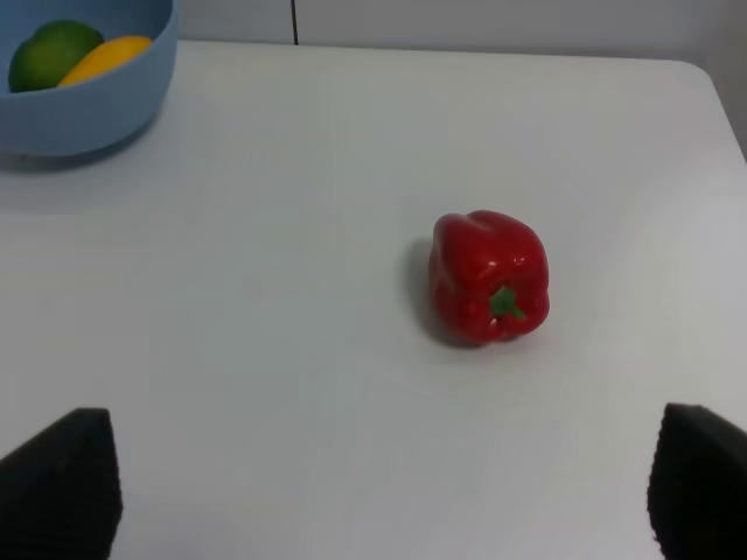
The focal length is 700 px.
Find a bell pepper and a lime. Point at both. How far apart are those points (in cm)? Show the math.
Bell pepper: at (488, 259), depth ~ 42.2 cm
Lime: at (42, 61), depth ~ 53.5 cm
Gap across the image ~ 35.2 cm
Depth gap = 53.5 - 42.2 = 11.3 cm
Straight-line distance = sqrt(gap across the image**2 + depth gap**2) = sqrt(35.2**2 + 11.3**2) = 37.0 cm
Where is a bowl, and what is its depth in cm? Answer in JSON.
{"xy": [82, 117], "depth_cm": 50.1}
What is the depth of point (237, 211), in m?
0.53
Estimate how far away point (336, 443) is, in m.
0.41
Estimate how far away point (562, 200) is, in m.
0.54
